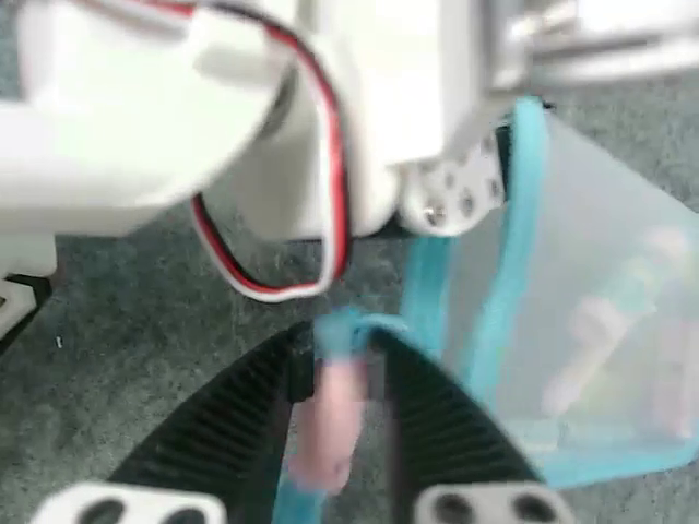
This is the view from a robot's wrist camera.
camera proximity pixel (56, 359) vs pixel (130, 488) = pixel (130, 488)
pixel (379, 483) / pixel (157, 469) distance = 170 millimeters
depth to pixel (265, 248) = 235 millimeters
